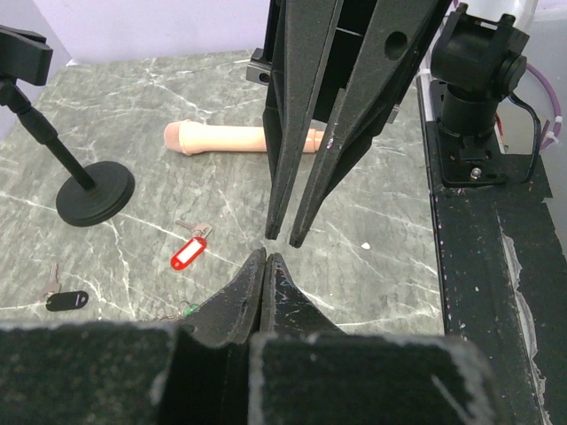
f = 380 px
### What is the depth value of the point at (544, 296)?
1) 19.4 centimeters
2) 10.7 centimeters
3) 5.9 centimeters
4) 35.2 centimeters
4

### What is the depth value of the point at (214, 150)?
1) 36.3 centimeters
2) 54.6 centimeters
2

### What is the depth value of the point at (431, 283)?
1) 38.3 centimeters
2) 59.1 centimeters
1

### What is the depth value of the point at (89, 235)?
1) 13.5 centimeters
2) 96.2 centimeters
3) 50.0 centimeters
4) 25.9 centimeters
3

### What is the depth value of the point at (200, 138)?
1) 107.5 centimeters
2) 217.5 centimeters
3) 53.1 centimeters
3

